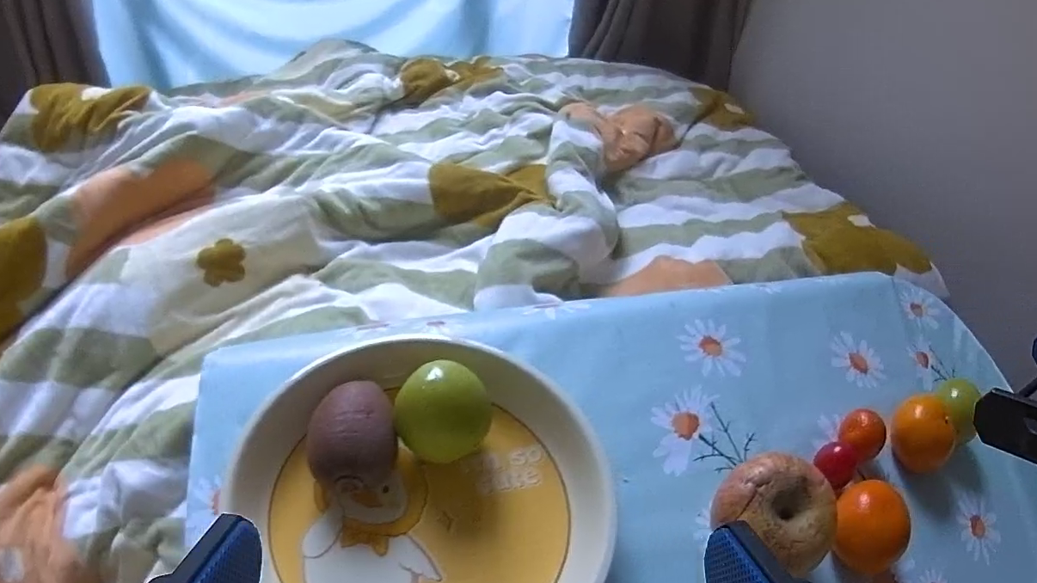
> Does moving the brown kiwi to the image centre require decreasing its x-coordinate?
No
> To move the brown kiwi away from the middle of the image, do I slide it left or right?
Left
